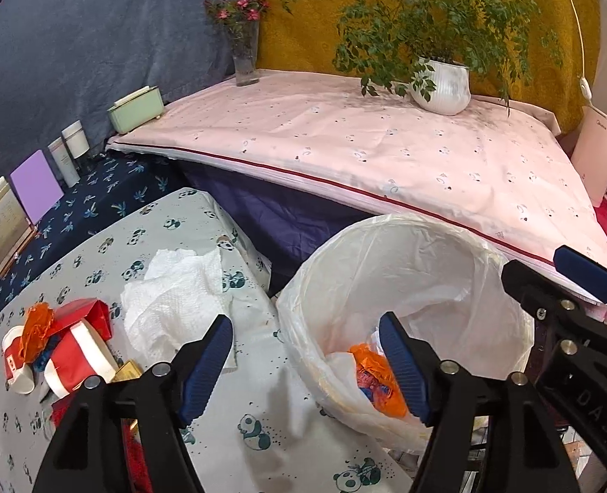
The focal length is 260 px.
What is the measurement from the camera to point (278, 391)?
187mm

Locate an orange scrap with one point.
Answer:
[37,332]

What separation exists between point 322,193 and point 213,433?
1.013ft

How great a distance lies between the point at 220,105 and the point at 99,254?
22.64 inches

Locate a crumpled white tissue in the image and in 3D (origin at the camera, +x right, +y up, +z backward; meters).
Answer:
[176, 293], at (-0.134, -0.050, -0.251)

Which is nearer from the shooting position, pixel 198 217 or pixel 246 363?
pixel 246 363

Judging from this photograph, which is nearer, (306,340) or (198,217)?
(306,340)

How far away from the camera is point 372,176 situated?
12.48 inches

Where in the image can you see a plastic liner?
(413, 243)

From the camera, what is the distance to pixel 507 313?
0.215 metres

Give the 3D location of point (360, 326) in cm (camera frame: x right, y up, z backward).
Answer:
(9.4, -13.2, -41.2)

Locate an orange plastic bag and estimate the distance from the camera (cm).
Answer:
(370, 372), 37.5 cm

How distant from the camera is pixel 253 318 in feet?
0.785

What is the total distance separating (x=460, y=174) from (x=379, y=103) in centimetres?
34.7

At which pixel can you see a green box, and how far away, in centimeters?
[135,105], 62.5 centimeters

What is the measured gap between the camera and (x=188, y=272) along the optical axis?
277mm

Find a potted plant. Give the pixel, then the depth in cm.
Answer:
(439, 85), 45.0 cm

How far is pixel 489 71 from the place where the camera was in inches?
19.85

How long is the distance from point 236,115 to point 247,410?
0.620m

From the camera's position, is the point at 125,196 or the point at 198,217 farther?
the point at 125,196

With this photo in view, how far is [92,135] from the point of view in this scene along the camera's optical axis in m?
0.660

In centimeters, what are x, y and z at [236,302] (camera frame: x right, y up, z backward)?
(-6.8, -5.6, -25.4)

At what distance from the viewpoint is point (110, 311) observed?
0.831ft
